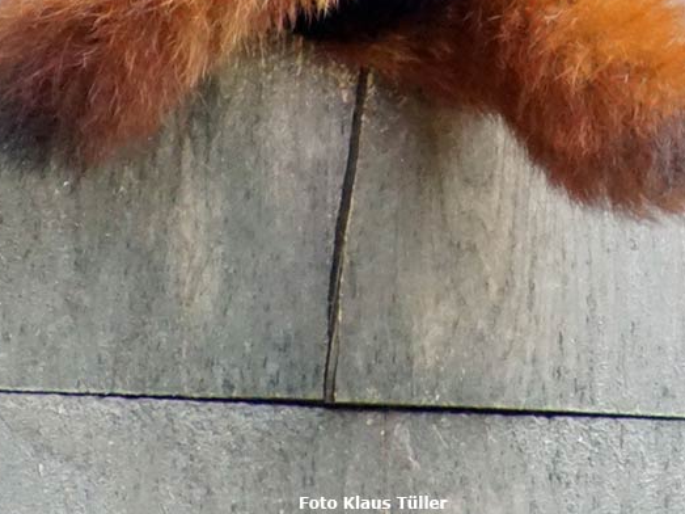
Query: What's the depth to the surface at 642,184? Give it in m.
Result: 1.241 metres
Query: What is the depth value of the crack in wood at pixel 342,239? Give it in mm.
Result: 1357 millimetres
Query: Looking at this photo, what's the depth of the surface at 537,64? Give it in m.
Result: 1.263 metres
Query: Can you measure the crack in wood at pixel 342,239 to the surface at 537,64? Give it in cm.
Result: 17.4 centimetres
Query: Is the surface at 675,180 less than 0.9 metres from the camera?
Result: no
